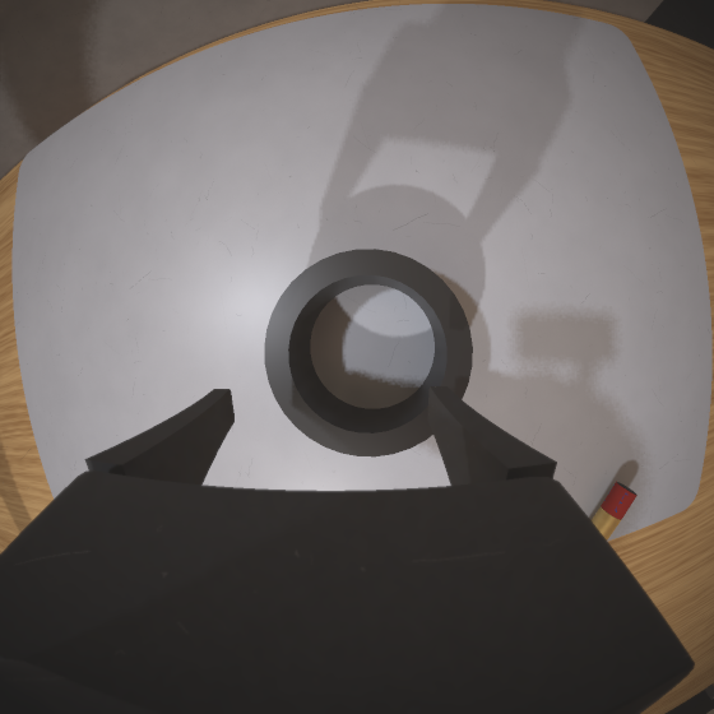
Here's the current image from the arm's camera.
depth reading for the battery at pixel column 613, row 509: 19 cm
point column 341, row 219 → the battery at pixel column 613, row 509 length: 27 cm
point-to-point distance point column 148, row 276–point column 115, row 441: 14 cm
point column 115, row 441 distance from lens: 24 cm
